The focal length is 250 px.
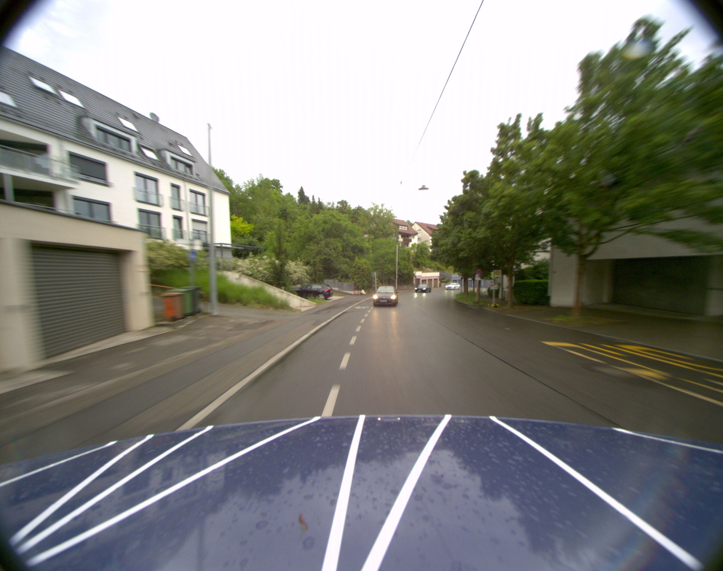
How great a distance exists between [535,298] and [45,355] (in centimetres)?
2299

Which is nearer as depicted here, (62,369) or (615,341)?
(62,369)

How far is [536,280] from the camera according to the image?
21.1 m

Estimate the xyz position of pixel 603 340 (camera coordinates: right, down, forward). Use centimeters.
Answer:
(764, 165, 806)

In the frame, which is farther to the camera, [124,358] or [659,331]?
[659,331]

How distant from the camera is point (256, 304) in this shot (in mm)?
14071

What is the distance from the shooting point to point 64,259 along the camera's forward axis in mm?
5454

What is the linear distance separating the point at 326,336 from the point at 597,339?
879 centimetres

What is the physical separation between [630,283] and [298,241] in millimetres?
34980

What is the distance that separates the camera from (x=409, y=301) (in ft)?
78.0

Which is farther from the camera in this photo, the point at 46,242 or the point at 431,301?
the point at 431,301

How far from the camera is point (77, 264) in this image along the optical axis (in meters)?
5.79

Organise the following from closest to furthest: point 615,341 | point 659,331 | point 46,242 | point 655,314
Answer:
point 46,242, point 615,341, point 659,331, point 655,314

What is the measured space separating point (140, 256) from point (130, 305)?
1.46 meters

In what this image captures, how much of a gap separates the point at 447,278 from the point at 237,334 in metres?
74.7

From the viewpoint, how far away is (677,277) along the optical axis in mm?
11045

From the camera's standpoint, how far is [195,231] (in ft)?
82.3

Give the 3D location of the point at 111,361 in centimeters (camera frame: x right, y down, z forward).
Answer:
(-538, 157, 543)

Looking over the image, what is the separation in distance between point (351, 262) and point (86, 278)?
3306cm

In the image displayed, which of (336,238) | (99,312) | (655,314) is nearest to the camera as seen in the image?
(99,312)

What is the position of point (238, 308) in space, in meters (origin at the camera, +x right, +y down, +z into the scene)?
(-6.39, 1.06, 13.09)

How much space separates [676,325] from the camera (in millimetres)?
9508

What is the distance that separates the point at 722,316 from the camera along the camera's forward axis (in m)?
9.49
